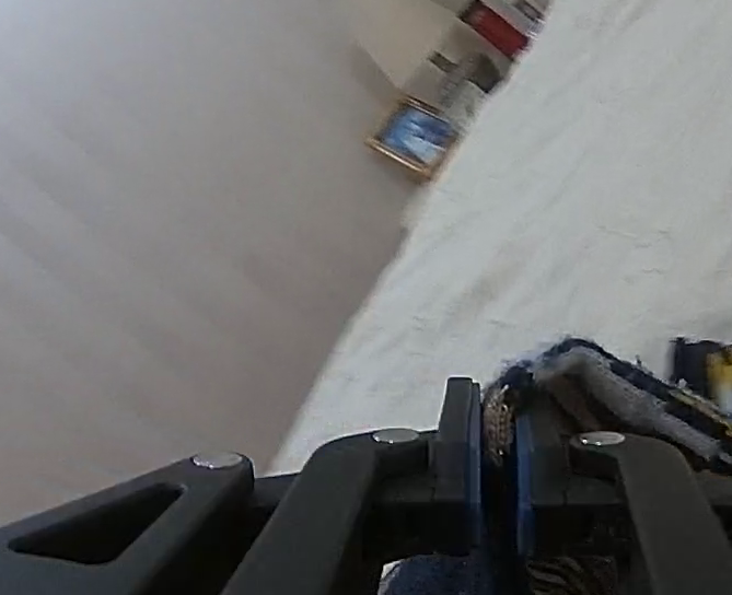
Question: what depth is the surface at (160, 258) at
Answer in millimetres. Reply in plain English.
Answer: The surface at (160, 258) is at a depth of 1545 mm.

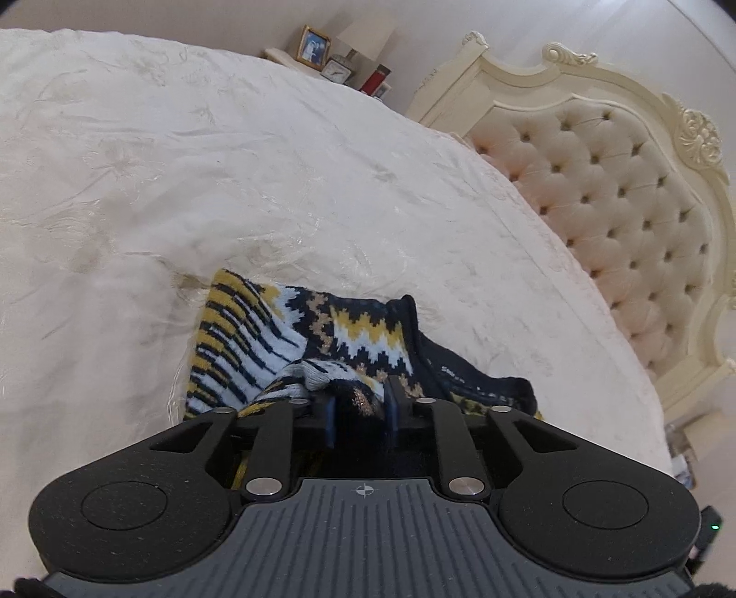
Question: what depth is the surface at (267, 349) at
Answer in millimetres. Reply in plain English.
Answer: The surface at (267, 349) is at a depth of 180 mm.

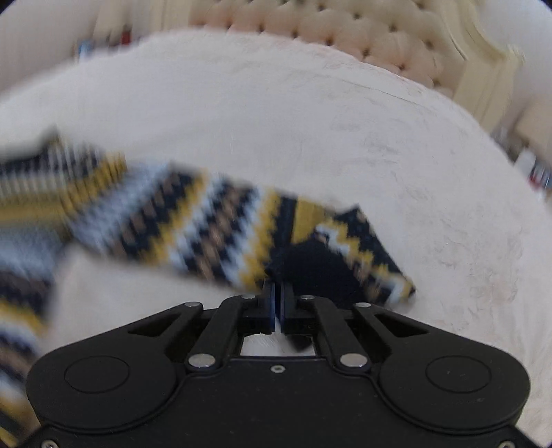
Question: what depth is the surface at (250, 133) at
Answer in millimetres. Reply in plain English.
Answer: The surface at (250, 133) is at a depth of 339 mm.

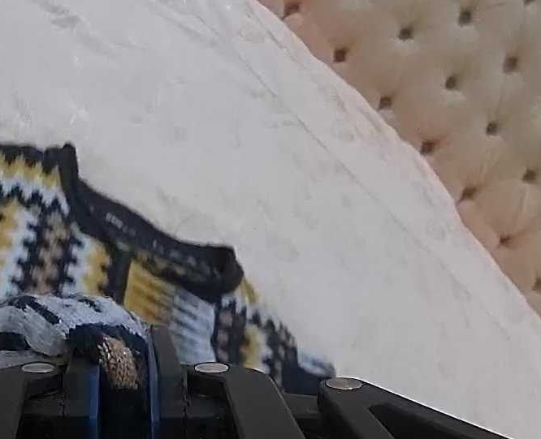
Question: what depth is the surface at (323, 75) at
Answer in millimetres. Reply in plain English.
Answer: The surface at (323, 75) is at a depth of 1139 mm.

